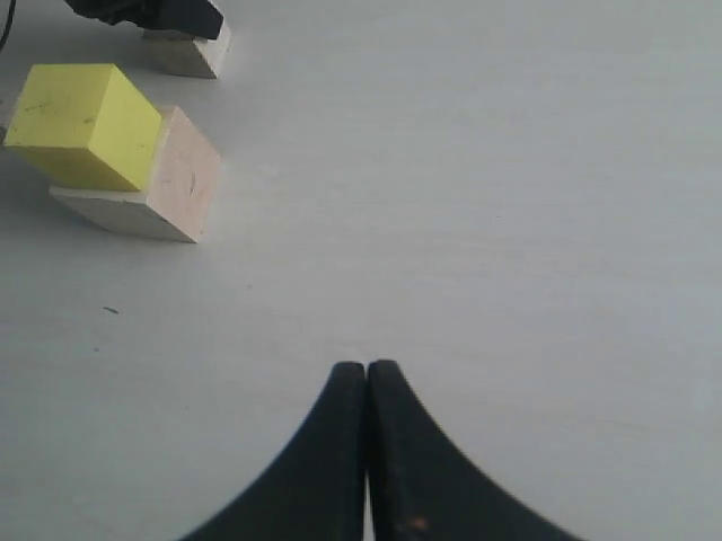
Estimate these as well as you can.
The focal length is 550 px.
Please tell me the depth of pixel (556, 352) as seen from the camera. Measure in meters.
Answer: About 0.374 m.
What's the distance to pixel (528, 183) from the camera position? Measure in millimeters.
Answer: About 420 mm.
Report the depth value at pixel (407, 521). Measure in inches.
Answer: About 2.5 in.
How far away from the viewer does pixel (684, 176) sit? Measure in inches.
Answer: About 15.8 in.
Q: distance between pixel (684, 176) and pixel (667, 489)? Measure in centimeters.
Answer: About 21.2 cm.
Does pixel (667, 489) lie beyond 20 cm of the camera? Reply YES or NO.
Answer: YES.
